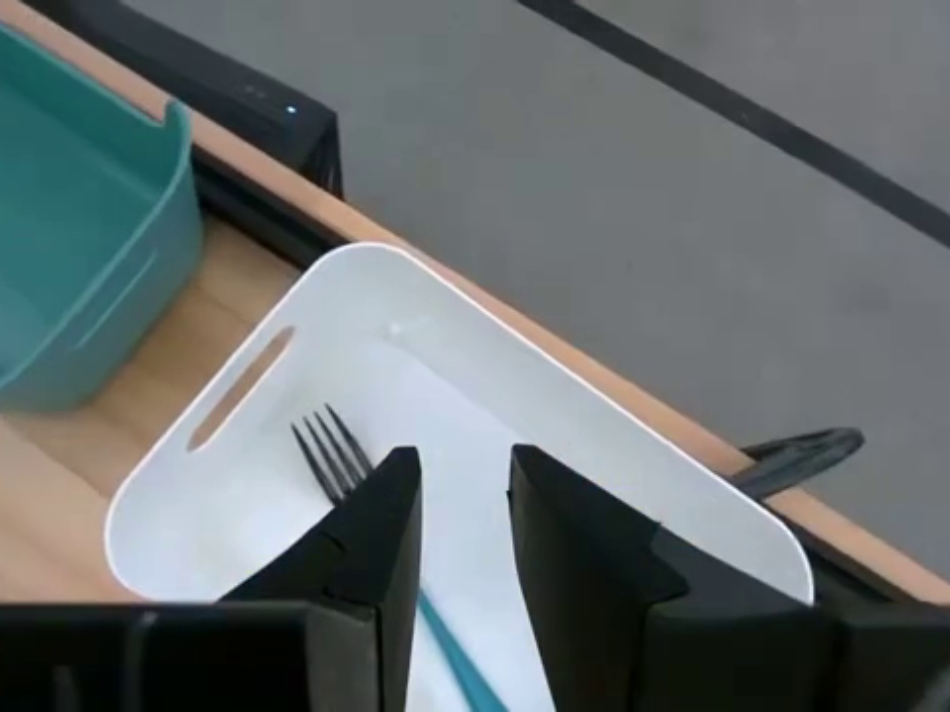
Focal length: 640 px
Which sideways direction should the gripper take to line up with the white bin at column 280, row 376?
left
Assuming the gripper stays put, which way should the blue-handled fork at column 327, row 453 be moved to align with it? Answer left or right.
right
